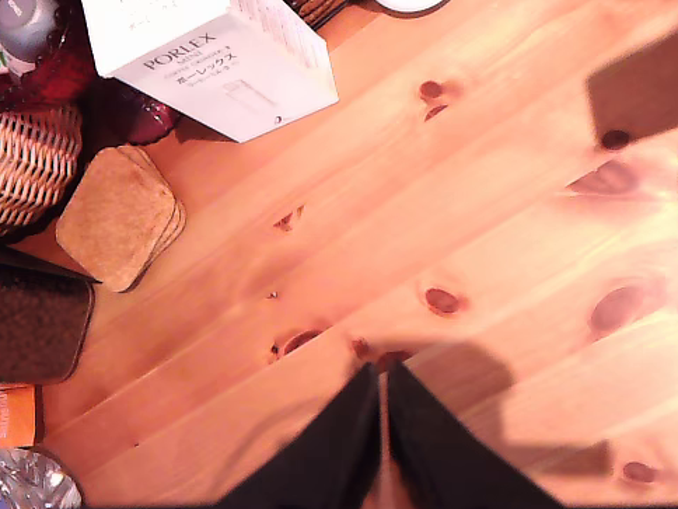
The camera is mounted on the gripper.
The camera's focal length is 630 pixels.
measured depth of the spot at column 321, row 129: 48.2 cm
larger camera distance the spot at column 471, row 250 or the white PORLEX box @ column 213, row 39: the spot at column 471, row 250
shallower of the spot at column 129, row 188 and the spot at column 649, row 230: the spot at column 649, row 230
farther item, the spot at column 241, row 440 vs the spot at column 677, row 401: the spot at column 241, row 440
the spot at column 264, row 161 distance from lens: 49.9 cm
